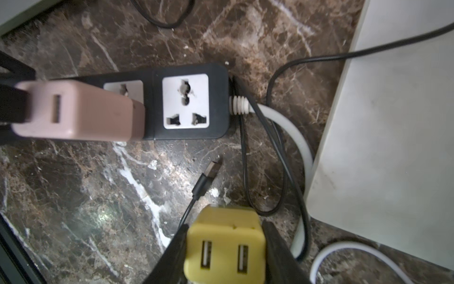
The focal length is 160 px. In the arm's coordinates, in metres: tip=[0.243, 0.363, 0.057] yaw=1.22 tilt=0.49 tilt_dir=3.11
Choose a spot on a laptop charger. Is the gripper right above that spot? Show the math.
Laptop charger: pixel (224, 245)
Where the gripper would land: (226, 232)
Offset right in the picture ≈ 0.002 m
Offset up in the picture ≈ 0.002 m
Picture right, in the arm's axes = (cos(yaw), sin(yaw)) = (cos(1.22), sin(1.22)) = (0.344, 0.939)
Picture up, in the arm's axes = (-sin(yaw), cos(yaw)) = (-0.939, 0.344)
Move = offset right × picture right + offset up × picture up = 0.002 × (0.344, 0.939) + 0.002 × (-0.939, 0.344) = (-0.001, 0.003) m
New position = tip + move = (0.243, 0.363) + (-0.001, 0.003) = (0.242, 0.366) m
Length of the move = √((-0.001)² + 0.003²) = 0.003 m
Lined up (within 0.02 m)? 0.003 < 0.02, so yes
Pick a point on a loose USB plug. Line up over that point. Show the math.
Loose USB plug: pixel (212, 169)
Where the gripper would land: (226, 232)
Offset right in the picture ≈ -0.017 m
Offset up in the picture ≈ 0.030 m
Picture right, in the arm's axes = (cos(yaw), sin(yaw)) = (cos(1.22), sin(1.22)) = (0.344, 0.939)
Picture up, in the arm's axes = (-sin(yaw), cos(yaw)) = (-0.939, 0.344)
Move = offset right × picture right + offset up × picture up = -0.017 × (0.344, 0.939) + 0.030 × (-0.939, 0.344) = (-0.034, -0.006) m
New position = tip + move = (0.243, 0.363) + (-0.034, -0.006) = (0.209, 0.357) m
Length of the move = √((-0.034)² + (-0.006)²) = 0.035 m
Lined up before moving (within 0.02 m)? 0.035 ≥ 0.02, so no
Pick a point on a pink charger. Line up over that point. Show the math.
Pink charger: pixel (81, 110)
Where the gripper would land: (226, 232)
Offset right in the picture ≈ -0.063 m
Offset up in the picture ≈ 0.063 m
Picture right, in the arm's axes = (cos(yaw), sin(yaw)) = (cos(1.22), sin(1.22)) = (0.344, 0.939)
Picture up, in the arm's axes = (-sin(yaw), cos(yaw)) = (-0.939, 0.344)
Move = offset right × picture right + offset up × picture up = -0.063 × (0.344, 0.939) + 0.063 × (-0.939, 0.344) = (-0.081, -0.037) m
New position = tip + move = (0.243, 0.363) + (-0.081, -0.037) = (0.162, 0.326) m
Length of the move = √((-0.081)² + (-0.037)²) = 0.089 m
Lined up before moving (within 0.02 m)? 0.089 ≥ 0.02, so no
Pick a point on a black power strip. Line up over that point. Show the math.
Black power strip: pixel (220, 73)
Where the gripper would land: (226, 232)
Offset right in the picture ≈ -0.006 m
Offset up in the picture ≈ 0.093 m
Picture right, in the arm's axes = (cos(yaw), sin(yaw)) = (cos(1.22), sin(1.22)) = (0.344, 0.939)
Picture up, in the arm's axes = (-sin(yaw), cos(yaw)) = (-0.939, 0.344)
Move = offset right × picture right + offset up × picture up = -0.006 × (0.344, 0.939) + 0.093 × (-0.939, 0.344) = (-0.089, 0.026) m
New position = tip + move = (0.243, 0.363) + (-0.089, 0.026) = (0.154, 0.389) m
Length of the move = √((-0.089)² + 0.026²) = 0.093 m
Lined up before moving (within 0.02 m)? 0.093 ≥ 0.02, so no
